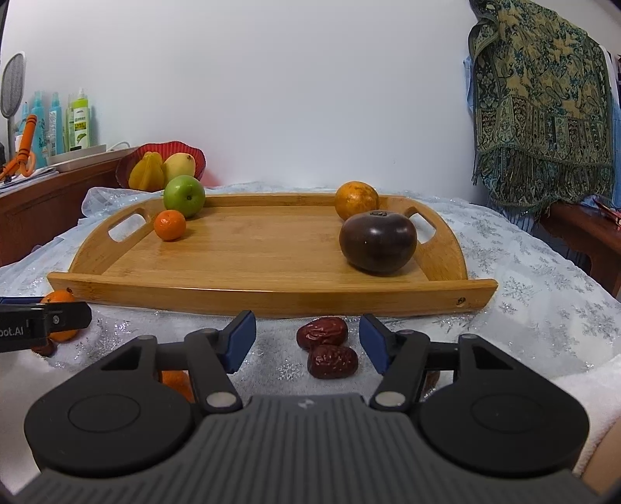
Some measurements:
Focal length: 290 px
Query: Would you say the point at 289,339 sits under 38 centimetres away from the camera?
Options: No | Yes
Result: Yes
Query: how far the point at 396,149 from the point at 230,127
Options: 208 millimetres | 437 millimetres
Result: 437 millimetres
